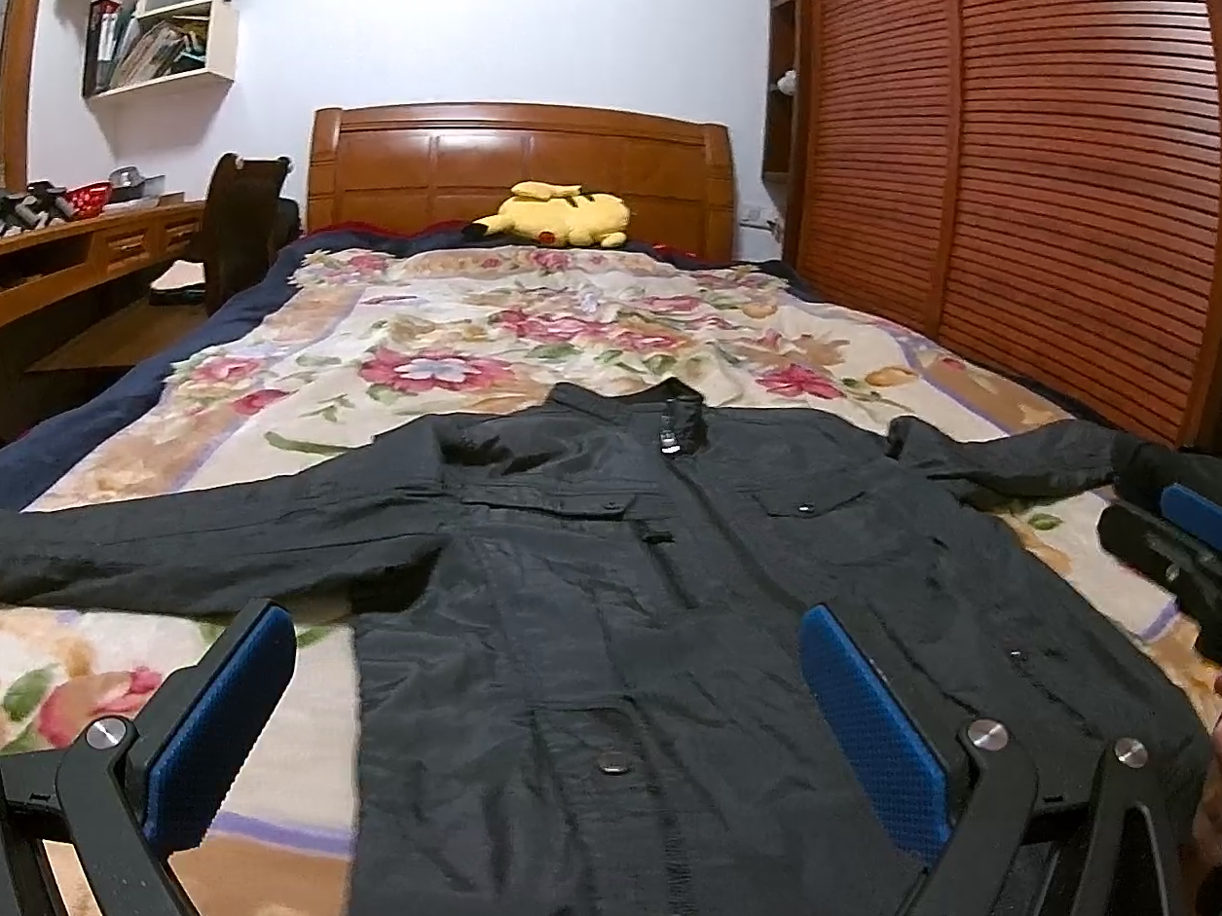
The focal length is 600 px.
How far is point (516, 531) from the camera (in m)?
0.390
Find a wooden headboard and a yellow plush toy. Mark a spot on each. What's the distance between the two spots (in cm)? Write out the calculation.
Wooden headboard: pixel (521, 161), depth: about 175.3 cm
Yellow plush toy: pixel (555, 214), depth: about 164.0 cm
Offset across the image: about 25.6 cm
Depth offset = 175.3 - 164.0 = 11.3 cm
Total distance = sqrt(offset across the image^2 + depth offset^2) = sqrt(25.6^2 + 11.3^2) = 28.0 cm
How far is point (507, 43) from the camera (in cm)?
166.6
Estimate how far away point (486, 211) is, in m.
1.763
